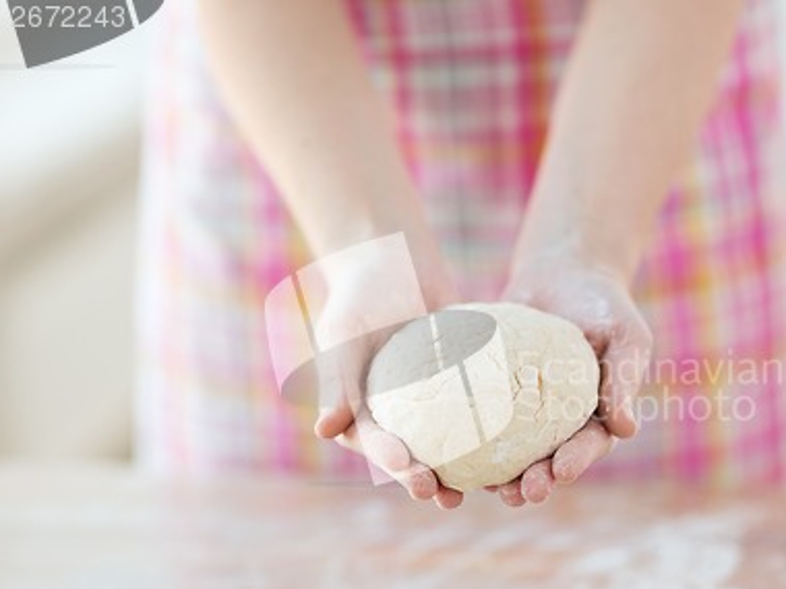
the ball of dough span across	0.13 metres
viewer distance to the ball of dough	1.22 metres
